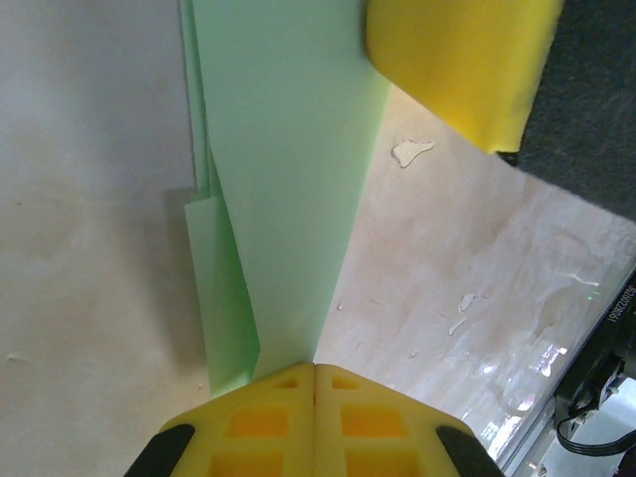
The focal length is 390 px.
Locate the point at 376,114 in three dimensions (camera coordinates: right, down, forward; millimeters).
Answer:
(15, -29, 89)

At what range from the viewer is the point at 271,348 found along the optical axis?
0.088 m

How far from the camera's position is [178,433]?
62mm

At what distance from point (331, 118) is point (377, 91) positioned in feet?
0.047

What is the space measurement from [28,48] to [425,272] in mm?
109

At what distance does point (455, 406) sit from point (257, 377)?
11.7 cm

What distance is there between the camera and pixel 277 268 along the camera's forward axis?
8.3 cm

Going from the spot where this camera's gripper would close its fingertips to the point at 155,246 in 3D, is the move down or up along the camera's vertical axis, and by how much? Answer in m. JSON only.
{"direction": "up", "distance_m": 0.033}

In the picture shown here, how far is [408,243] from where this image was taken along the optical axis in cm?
11.3

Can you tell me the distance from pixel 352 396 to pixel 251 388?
0.066 ft

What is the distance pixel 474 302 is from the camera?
0.496ft

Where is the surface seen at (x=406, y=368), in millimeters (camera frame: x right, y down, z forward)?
(33, 43, 133)

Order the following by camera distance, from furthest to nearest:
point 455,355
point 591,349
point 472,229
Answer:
point 591,349 > point 455,355 > point 472,229

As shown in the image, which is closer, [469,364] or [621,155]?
[621,155]

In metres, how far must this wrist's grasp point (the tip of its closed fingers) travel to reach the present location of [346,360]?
0.019

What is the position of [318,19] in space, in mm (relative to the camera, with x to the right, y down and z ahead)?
(1, -41, 72)

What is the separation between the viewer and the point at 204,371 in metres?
0.082

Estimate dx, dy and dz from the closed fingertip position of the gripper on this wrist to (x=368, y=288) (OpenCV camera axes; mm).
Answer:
(15, -21, 14)

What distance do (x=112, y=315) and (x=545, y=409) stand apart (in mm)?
301

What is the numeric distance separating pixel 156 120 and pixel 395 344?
3.78 inches

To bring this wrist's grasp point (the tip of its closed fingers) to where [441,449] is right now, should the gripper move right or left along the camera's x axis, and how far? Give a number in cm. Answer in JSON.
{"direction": "right", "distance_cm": 1.9}

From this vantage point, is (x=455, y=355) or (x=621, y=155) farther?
(x=455, y=355)

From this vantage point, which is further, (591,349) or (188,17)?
(591,349)

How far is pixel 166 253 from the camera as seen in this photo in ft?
0.227

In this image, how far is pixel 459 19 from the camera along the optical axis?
0.199 feet

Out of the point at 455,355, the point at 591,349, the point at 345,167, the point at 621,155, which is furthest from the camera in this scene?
the point at 591,349

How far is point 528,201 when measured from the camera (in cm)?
15.5
